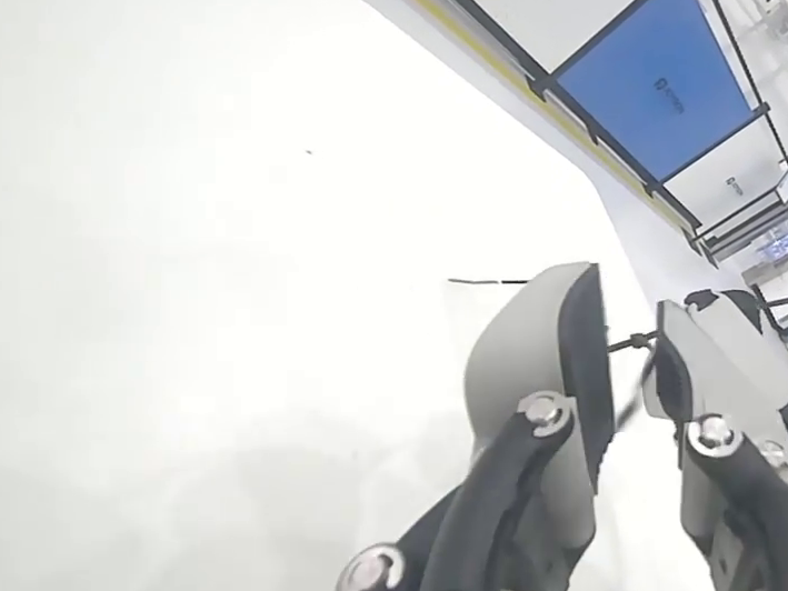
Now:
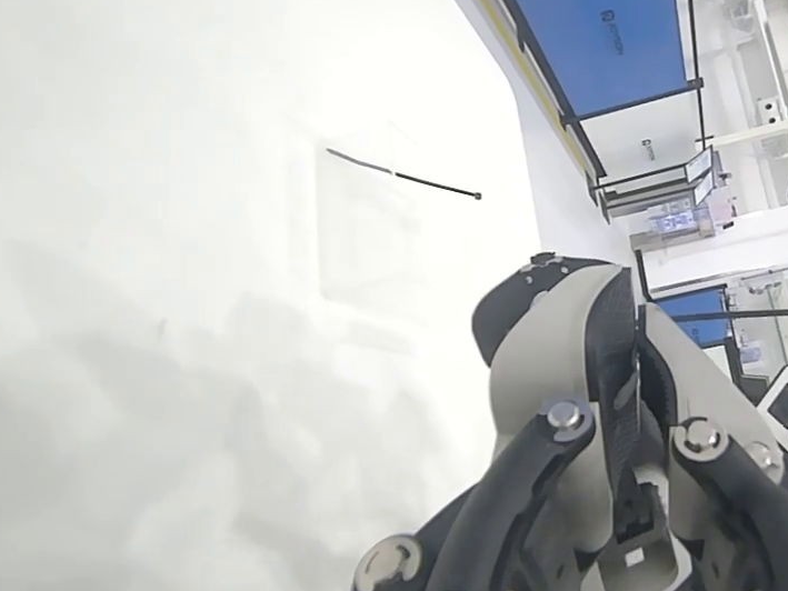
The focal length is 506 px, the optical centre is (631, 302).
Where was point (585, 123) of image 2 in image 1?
[668, 185]
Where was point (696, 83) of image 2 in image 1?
[762, 109]
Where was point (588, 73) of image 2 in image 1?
[658, 140]
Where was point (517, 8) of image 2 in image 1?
[583, 110]
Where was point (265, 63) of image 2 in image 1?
[385, 225]
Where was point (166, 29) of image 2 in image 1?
[309, 223]
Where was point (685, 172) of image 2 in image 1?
[777, 195]
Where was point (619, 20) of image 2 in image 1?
[673, 81]
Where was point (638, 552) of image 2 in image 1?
out of view
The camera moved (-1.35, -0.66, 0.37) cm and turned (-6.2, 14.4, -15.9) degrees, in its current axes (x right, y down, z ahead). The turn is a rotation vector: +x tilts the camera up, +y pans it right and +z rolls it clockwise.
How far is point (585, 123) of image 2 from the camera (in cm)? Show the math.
Same point in image 1: (668, 185)
Lens distortion: small
With the camera's turn undone = (668, 185) rotated by (6.2, -14.4, 15.9) degrees = (580, 123)
Disparity in x = 580 − 585 = -5 px, too small to triangulate
Depth by eye ≈ 336.9 cm
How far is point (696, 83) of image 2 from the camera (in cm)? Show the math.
Same point in image 1: (762, 109)
Lens distortion: small
With the camera's turn undone = (762, 109) rotated by (6.2, -14.4, 15.9) degrees = (691, 81)
Disparity in x = 691 − 696 = -5 px, too small to triangulate
Depth by eye ≈ 315.5 cm
